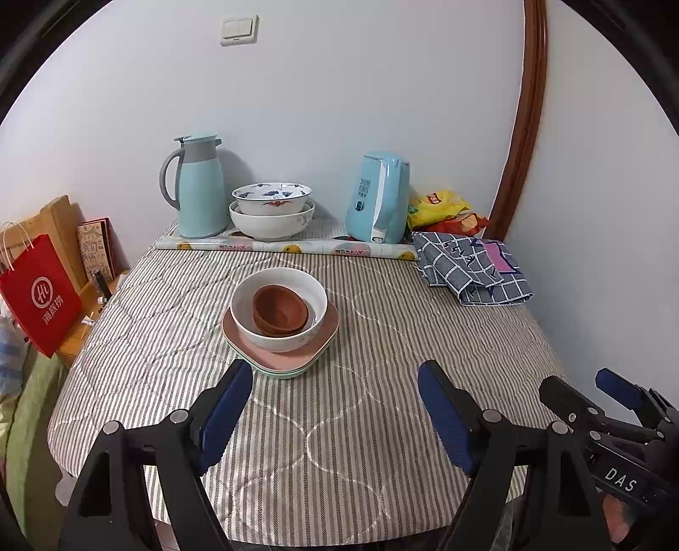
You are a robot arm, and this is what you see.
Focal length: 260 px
Query: Q: distance between the spot at (x=144, y=323) and the rounded-square pink plate seen at (x=293, y=358)?
A. 536 mm
B. 271 mm
Result: B.
Query: is the camera less than 500 mm away from the rounded-square pink plate seen at (x=293, y=358)
A. No
B. Yes
Result: B.
Query: Verify: the spot at (x=414, y=496) has smaller depth from the camera than the glossy white bowl seen at (x=280, y=316).
A. No
B. Yes
Result: B.
Query: So how far away from us is the spot at (x=371, y=186) in this picture?
A. 321 mm
B. 517 mm
Result: B.
Query: Are the camera and the spot at (x=498, y=151) separated by more than 1000 mm?
A. No
B. Yes
Result: A.
Query: Does the spot at (x=363, y=404) lie farther from the camera than the spot at (x=464, y=368)?
A. Yes
B. No
Result: B.
Query: the spot at (x=144, y=323) or the spot at (x=456, y=165) nearer to camera
A. the spot at (x=144, y=323)
B. the spot at (x=456, y=165)
Result: A.
